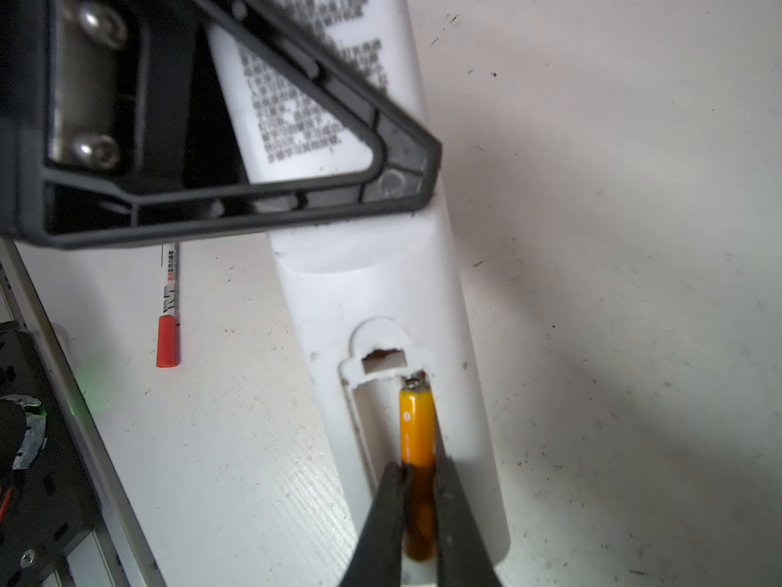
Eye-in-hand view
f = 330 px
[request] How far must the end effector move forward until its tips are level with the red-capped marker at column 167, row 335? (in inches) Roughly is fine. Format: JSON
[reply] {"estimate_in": 6}
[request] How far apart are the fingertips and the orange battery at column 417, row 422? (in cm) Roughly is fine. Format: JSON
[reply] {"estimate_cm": 2}
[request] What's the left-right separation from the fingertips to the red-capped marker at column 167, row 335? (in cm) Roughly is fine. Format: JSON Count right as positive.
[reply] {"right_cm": -20}
